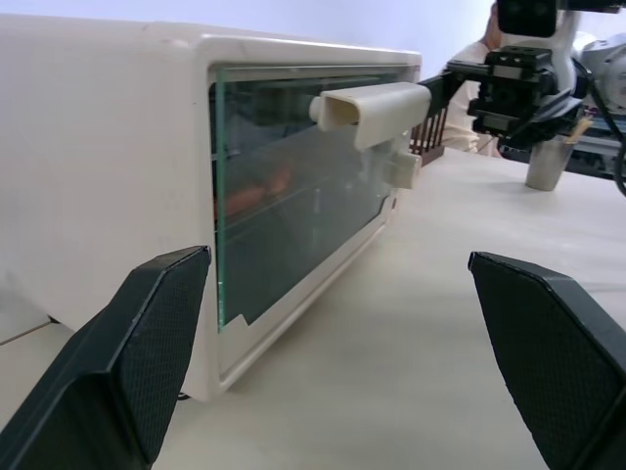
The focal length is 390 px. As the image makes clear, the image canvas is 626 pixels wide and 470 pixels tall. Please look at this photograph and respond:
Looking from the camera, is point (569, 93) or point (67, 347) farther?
point (569, 93)

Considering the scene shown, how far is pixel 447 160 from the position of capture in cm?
77.7

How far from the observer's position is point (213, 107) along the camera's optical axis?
147mm

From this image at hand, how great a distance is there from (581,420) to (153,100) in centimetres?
15.3

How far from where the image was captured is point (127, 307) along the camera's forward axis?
6.6 centimetres

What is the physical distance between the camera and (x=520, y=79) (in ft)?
0.810

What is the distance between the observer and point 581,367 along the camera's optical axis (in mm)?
63

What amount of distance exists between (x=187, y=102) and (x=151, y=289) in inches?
3.42

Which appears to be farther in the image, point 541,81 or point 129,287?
point 541,81

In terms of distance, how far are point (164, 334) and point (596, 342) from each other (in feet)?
0.245

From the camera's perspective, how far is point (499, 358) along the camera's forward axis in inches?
3.40

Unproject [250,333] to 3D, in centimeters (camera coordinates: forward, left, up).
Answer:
(21.9, 3.4, -5.6)

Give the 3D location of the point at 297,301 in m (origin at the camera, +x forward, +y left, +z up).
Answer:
(0.265, 0.009, -0.045)

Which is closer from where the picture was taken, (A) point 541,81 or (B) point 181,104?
(B) point 181,104

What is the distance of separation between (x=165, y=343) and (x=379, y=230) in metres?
0.338

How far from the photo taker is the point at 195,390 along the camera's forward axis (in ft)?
0.654

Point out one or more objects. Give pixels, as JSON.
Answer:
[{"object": "sausage tray", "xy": [259, 190]}]

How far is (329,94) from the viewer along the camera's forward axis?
0.200 meters
